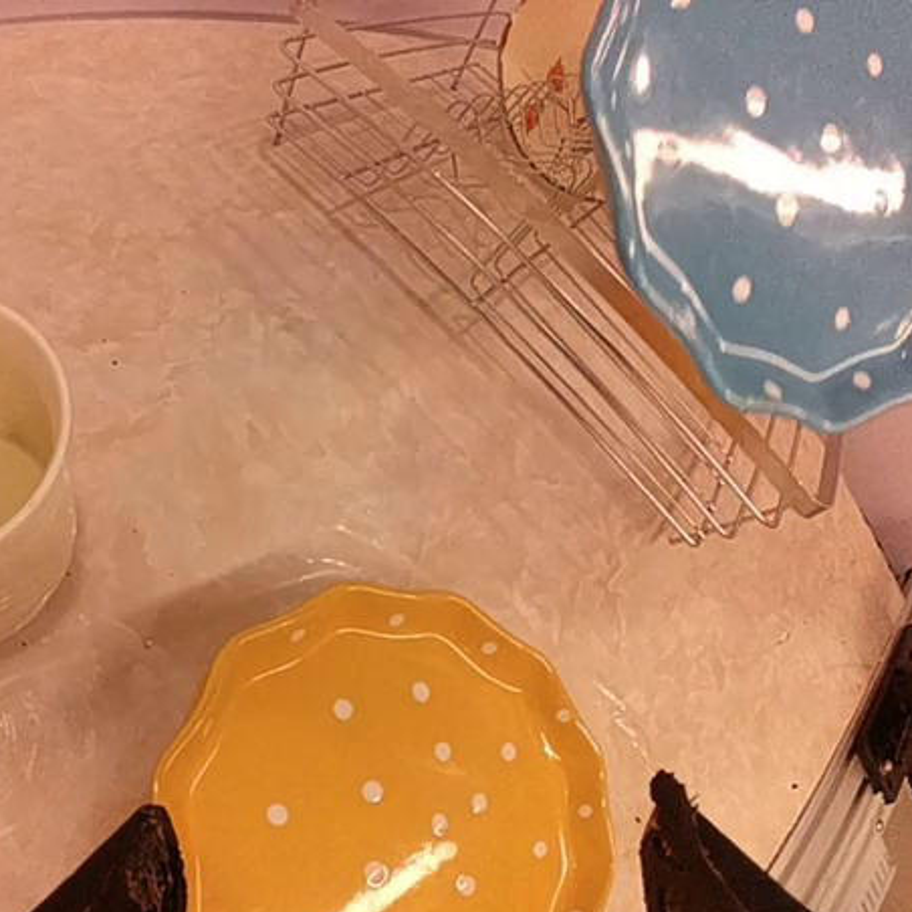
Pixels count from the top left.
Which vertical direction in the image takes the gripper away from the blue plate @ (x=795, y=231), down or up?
Down
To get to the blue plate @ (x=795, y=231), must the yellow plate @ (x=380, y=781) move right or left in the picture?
Right
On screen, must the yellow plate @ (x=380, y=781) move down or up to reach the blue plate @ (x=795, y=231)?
Up
